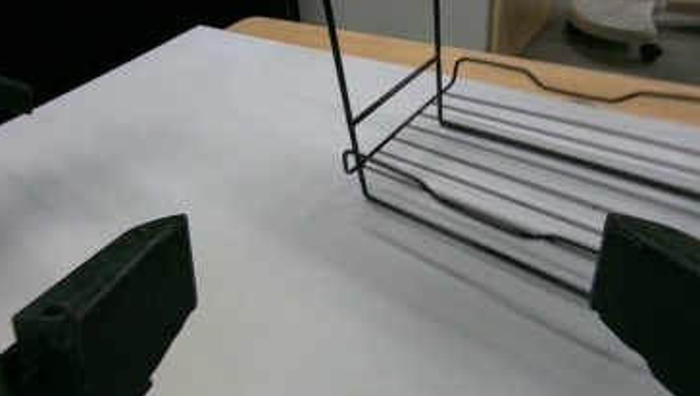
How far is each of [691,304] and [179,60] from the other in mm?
607

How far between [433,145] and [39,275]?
315 millimetres

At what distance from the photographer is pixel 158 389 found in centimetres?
22.6

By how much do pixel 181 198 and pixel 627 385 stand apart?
0.321 m

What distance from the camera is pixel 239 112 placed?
43.4cm

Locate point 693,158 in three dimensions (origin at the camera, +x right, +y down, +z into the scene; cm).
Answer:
(24.0, -2.8, 28.7)

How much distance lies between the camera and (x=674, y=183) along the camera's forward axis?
27.3 cm

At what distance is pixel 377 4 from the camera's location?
158.0cm

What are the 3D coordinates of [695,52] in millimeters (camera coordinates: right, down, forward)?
(1199, -504, 1433)

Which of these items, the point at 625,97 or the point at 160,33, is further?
the point at 160,33

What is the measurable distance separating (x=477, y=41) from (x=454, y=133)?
1258 millimetres

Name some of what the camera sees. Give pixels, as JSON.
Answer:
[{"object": "thin wire rack", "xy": [562, 175]}]

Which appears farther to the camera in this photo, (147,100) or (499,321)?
(147,100)

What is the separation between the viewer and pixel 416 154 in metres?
0.338

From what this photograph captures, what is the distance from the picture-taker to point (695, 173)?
0.277 meters

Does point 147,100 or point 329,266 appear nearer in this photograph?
point 329,266

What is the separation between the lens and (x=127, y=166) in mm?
392

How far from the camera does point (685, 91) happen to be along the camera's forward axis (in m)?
0.366
